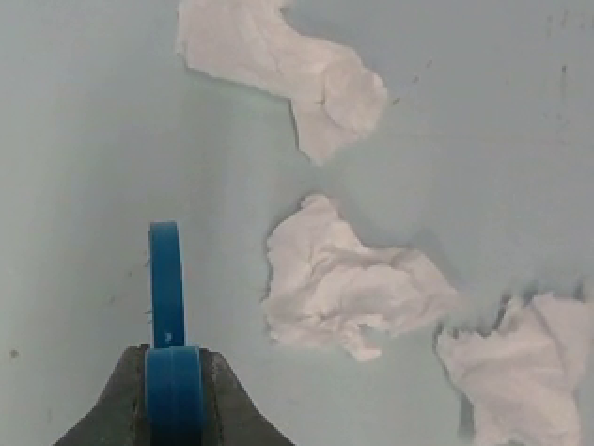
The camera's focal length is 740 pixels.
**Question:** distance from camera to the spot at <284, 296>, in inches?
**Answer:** Approx. 14.0 in

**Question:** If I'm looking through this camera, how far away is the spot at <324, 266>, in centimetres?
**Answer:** Approx. 36.1 cm

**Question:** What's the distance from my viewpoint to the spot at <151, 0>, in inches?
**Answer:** Approx. 16.2 in

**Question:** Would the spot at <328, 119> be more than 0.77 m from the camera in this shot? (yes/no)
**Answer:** No

